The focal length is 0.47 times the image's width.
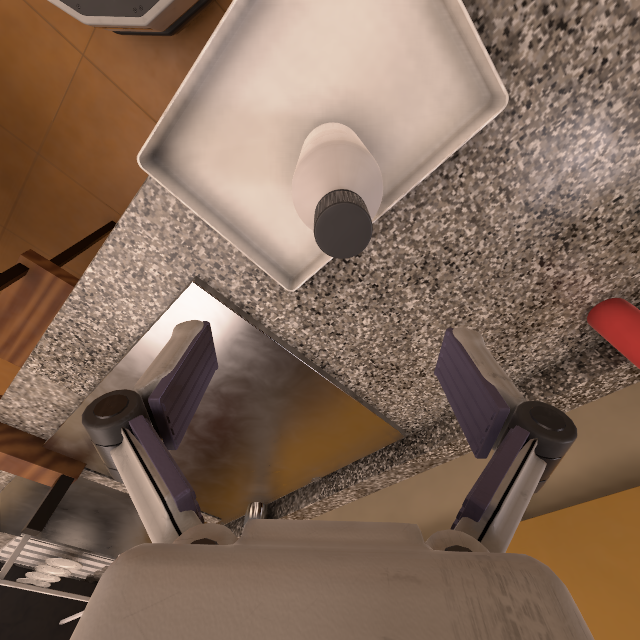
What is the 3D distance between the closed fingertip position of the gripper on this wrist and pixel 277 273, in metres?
0.293

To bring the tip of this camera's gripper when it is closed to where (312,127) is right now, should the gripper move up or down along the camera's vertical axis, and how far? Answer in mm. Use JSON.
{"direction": "up", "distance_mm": 213}

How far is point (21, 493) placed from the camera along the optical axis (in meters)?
0.785

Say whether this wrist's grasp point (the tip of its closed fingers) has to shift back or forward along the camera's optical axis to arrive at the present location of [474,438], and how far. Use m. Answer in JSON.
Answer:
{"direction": "back", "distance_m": 0.031}

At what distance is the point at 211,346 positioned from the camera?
0.130 metres

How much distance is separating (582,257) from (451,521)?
0.933m

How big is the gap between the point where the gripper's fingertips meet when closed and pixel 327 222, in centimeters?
7.0

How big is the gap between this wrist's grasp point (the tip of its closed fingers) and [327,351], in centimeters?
38.7

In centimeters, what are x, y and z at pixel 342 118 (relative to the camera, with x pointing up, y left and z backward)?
(20.8, -2.3, -32.5)

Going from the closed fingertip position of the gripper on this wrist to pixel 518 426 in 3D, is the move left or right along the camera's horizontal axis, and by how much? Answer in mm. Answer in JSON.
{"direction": "right", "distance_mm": 52}

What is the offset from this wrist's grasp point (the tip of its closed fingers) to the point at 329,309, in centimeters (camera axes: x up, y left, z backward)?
(2.7, -1.1, -33.5)

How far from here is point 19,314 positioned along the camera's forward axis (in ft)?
3.261

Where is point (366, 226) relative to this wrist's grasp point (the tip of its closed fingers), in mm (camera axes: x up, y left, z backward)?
(61, -22, -31)

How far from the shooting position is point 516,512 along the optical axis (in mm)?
74

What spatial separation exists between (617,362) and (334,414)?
1.486 ft

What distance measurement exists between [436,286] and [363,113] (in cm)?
23.9

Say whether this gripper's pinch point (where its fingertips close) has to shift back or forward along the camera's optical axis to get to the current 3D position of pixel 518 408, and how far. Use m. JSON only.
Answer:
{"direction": "back", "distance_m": 0.044}

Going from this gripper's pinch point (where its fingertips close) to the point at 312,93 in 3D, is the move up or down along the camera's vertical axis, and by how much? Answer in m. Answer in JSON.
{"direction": "up", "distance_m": 0.236}

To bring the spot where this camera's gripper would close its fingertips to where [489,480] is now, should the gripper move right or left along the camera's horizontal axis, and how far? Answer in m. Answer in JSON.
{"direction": "right", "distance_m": 0.036}

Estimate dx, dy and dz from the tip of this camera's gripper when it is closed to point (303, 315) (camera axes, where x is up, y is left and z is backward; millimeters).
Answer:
(18, 28, -341)
